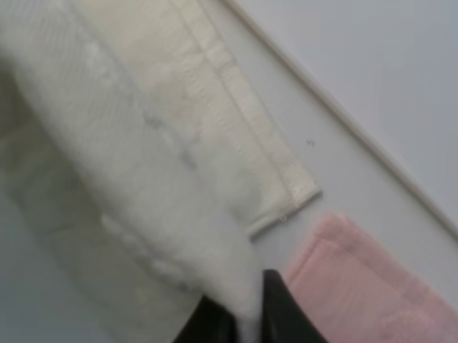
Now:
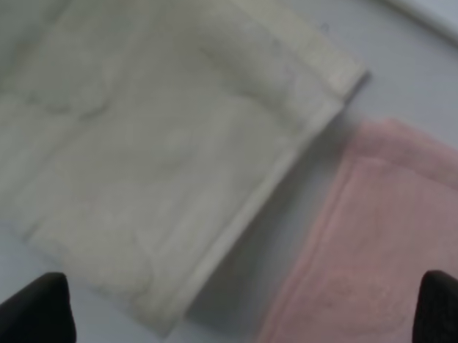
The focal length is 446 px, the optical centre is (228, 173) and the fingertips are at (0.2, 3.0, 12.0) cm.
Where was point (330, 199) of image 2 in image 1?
[295, 264]
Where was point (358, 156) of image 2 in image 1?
[320, 238]
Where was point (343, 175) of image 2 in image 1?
[308, 250]
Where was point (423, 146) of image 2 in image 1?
[364, 240]
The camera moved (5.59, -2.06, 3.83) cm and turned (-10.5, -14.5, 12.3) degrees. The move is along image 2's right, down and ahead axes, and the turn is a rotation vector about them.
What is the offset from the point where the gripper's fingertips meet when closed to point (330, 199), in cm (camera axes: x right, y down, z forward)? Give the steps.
Same point in image 1: (295, 264)
Lens distortion: small
Corrected for the turn = (295, 264) rotated by (10.5, 14.5, -12.3) degrees = (425, 155)
Parallax in x = 425 - 330 = 95 px
Pixels from centre = 425 - 228 = 197 px
Depth = (focal length * move right - pixels from centre * move ahead) / parallax = (446 * 5.59 - 197 * 3.83) / 95 = (2493.14 - 754.51) / 95 = 1738.63 / 95 = 18.3 cm
Right of the camera = (x - centre x) * depth / focal length = (330 - 228) * 18.3 / 446 = 4.2 cm
Down from the camera = (y - centre y) * depth / focal length = (199 - 173) * 18.3 / 446 = 1.1 cm
Offset = (right, down, depth) - fingertips = (4.2, 1.1, 18.3) - (0.2, 3.0, 12.0) = (4.0, -1.9, 6.3) cm
Between the fingers? no
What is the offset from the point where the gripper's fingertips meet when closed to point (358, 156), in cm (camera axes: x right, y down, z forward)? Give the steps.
Same point in image 1: (320, 238)
Lens distortion: small
Corrected for the turn = (320, 238) rotated by (10.5, 14.5, -12.3) degrees = (450, 122)
Parallax in x = 450 - 358 = 92 px
Pixels from centre = 450 - 228 = 222 px
Depth = (focal length * move right - pixels from centre * move ahead) / parallax = (446 * 5.59 - 222 * 3.83) / 92 = (2493.14 - 850.26) / 92 = 1642.88 / 92 = 17.9 cm
Right of the camera = (x - centre x) * depth / focal length = (358 - 228) * 17.9 / 446 = 5.2 cm
Down from the camera = (y - centre y) * depth / focal length = (156 - 173) * 17.9 / 446 = -0.7 cm
Offset = (right, down, depth) - fingertips = (5.2, -0.7, 17.9) - (0.2, 3.0, 12.0) = (5.0, -3.7, 5.9) cm
Between the fingers? no
